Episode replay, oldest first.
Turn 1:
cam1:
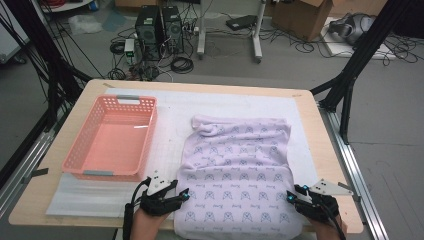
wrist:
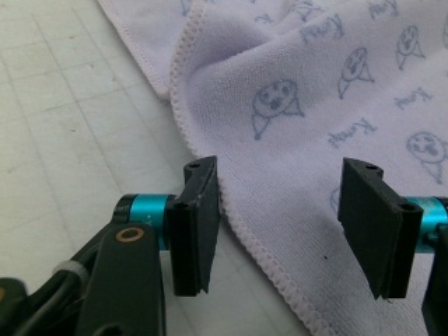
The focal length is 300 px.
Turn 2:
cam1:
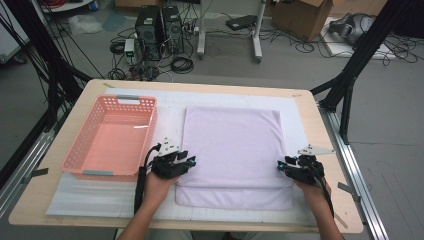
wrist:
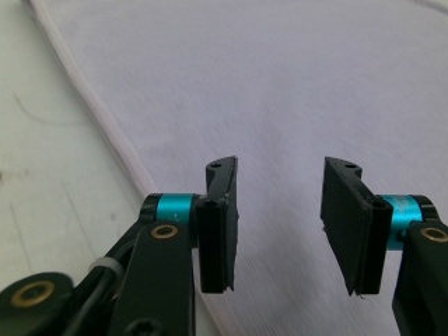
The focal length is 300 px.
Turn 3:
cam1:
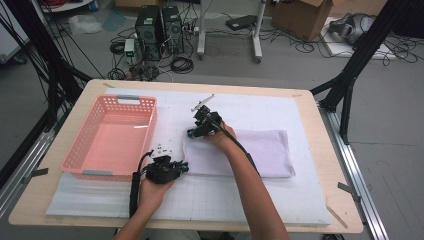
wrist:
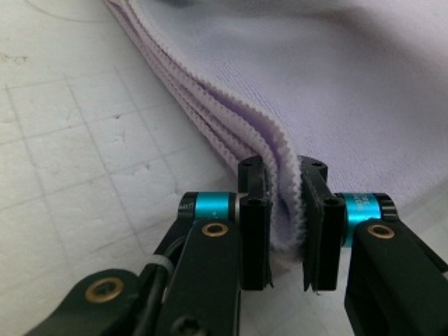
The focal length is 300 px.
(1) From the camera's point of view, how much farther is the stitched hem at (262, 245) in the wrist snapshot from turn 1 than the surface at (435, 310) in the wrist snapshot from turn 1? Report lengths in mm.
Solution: 27
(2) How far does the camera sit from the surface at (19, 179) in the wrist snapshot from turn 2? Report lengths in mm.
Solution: 138
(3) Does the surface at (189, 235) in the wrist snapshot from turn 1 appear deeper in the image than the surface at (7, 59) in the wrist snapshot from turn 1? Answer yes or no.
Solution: No.
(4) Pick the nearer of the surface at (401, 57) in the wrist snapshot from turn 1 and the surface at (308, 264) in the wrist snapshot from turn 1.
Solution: surface at (308, 264) in the wrist snapshot from turn 1
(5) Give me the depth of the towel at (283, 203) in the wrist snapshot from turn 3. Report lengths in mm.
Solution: 90
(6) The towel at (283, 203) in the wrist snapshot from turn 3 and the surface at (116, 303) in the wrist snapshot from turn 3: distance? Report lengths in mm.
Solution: 53
